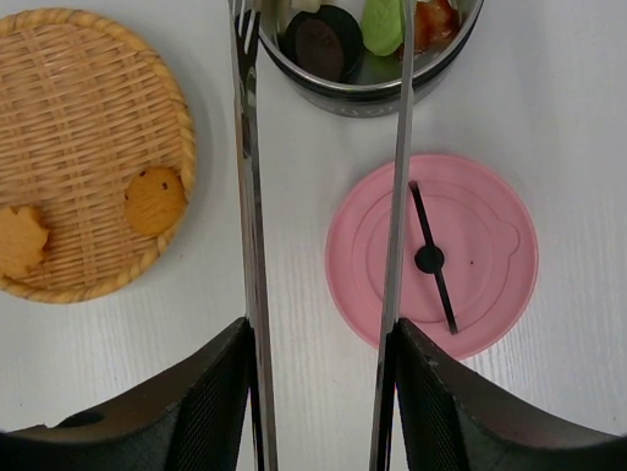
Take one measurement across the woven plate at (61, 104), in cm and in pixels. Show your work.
Actual size ≈ 17.5 cm
Edges: (68, 10), (68, 301)
Size in the image = 301 - 10 = 291 px
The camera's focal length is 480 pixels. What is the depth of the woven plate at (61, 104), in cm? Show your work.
Depth = focal length × actual size / size in the image = 480 × 17.5 / 291 = 28.9 cm
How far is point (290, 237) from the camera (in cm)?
30.1
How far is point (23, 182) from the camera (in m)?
0.30
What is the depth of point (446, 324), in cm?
27.9
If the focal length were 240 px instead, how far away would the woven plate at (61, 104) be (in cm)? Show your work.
Depth = focal length × actual size / size in the image = 240 × 17.5 / 291 = 14.4 cm
